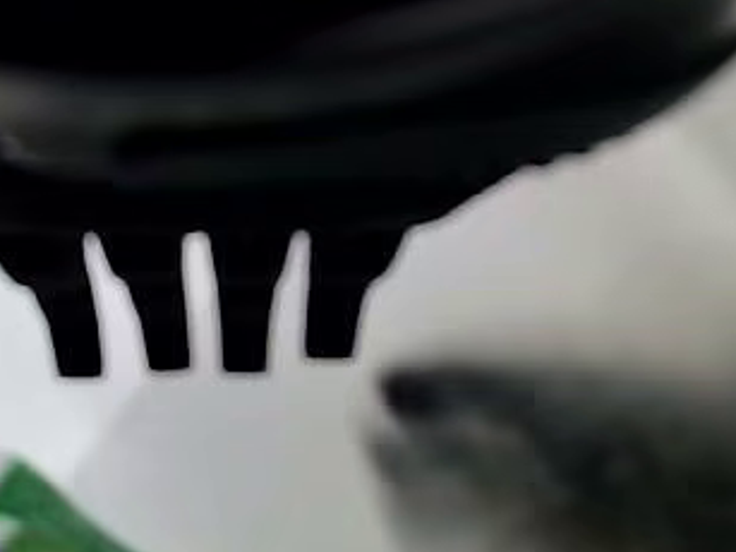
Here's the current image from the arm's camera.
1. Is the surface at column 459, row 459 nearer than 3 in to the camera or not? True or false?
false
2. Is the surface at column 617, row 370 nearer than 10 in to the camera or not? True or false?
true
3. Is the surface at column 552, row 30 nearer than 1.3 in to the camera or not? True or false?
false
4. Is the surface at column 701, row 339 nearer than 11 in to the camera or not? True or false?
true
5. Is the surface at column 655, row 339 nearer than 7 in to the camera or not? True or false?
true
